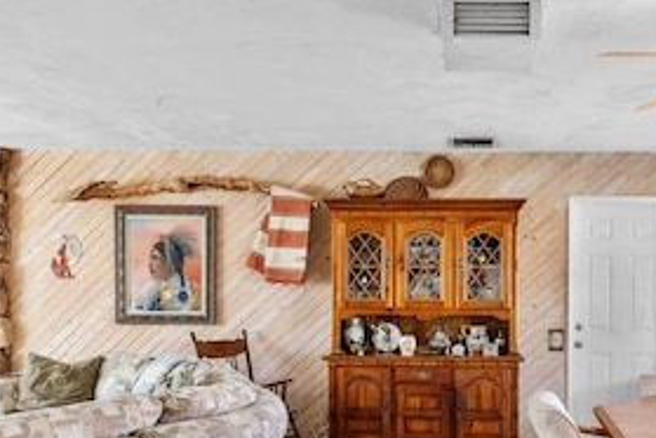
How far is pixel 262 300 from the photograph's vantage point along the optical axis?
5671 millimetres

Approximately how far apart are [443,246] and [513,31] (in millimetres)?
2534

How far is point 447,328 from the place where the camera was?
5271 mm

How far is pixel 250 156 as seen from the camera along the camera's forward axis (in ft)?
19.0

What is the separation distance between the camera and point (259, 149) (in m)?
5.68

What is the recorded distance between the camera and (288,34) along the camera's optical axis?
125 inches

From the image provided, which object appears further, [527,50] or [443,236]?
[443,236]

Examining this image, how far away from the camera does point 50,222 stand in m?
6.11

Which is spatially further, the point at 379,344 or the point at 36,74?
the point at 379,344

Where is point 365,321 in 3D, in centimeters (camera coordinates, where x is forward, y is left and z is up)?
(532, -33, -84)

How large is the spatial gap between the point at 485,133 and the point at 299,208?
165 cm

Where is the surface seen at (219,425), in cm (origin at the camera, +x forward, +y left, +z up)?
(312, 48, -97)

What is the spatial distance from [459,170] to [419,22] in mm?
2630

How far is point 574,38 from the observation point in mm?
2943

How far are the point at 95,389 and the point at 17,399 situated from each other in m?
0.49

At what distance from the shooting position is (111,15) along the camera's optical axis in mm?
3114

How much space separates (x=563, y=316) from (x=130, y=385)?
10.7ft

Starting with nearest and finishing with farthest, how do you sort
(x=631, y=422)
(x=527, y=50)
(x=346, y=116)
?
(x=631, y=422) < (x=527, y=50) < (x=346, y=116)

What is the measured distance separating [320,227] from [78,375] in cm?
208

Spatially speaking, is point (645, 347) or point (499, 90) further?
point (645, 347)

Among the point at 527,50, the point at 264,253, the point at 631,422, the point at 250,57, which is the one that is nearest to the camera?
the point at 631,422

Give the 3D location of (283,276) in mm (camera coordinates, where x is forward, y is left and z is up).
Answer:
(5489, 317, -492)

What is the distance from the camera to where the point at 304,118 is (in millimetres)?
4614
